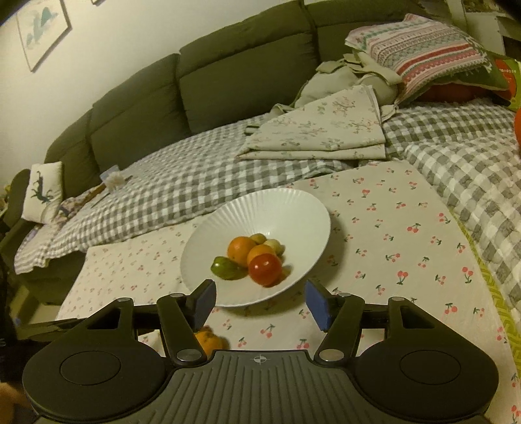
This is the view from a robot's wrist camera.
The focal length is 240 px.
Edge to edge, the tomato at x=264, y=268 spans 36 millimeters.
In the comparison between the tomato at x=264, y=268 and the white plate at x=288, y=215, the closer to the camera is the tomato.
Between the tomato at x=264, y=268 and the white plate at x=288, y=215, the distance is 124 millimeters.
